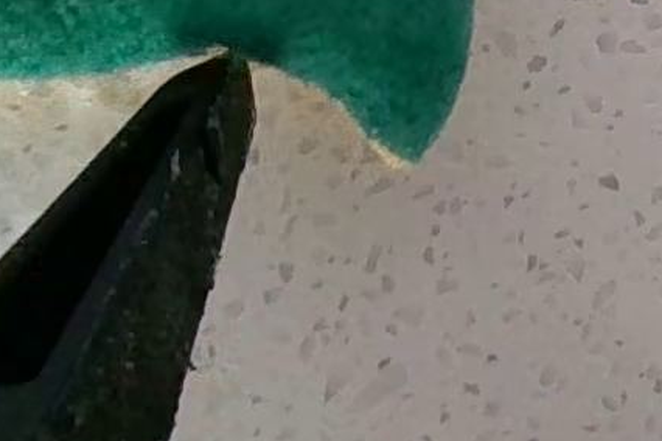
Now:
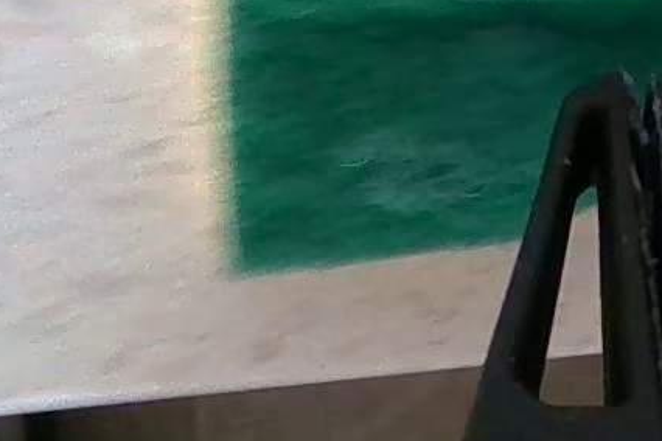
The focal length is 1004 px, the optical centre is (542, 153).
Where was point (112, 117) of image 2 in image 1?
hidden
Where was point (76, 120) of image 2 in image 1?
hidden
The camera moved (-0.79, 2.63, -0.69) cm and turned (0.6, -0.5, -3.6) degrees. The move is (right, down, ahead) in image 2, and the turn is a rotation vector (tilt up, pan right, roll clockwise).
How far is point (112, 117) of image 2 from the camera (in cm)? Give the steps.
In image 1: hidden, so can't triangulate
Depth by eye: about 15.5 cm
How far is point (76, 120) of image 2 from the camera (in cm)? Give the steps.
In image 1: hidden, so can't triangulate
Depth by eye: about 15.3 cm
